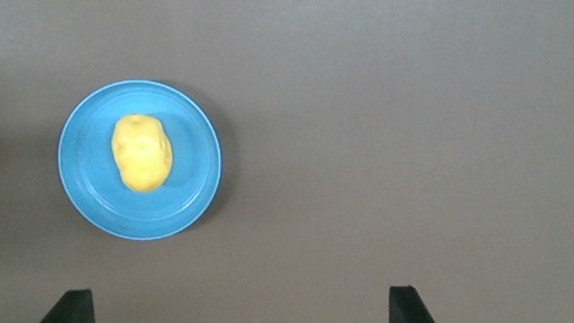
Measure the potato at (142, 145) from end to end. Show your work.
Real size ≈ 9.1 cm
Endpoints: (142, 114), (142, 191)
Size in the image = 191 - 114 = 77 px
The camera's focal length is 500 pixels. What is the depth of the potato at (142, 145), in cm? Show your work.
Depth = focal length × real size / size in the image = 500 × 9.1 / 77 = 59.1 cm
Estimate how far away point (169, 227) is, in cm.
61.6
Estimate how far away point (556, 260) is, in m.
0.641
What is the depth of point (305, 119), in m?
0.619
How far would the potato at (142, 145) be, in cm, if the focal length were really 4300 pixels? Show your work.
Depth = focal length × real size / size in the image = 4300 × 9.1 / 77 = 508.2 cm
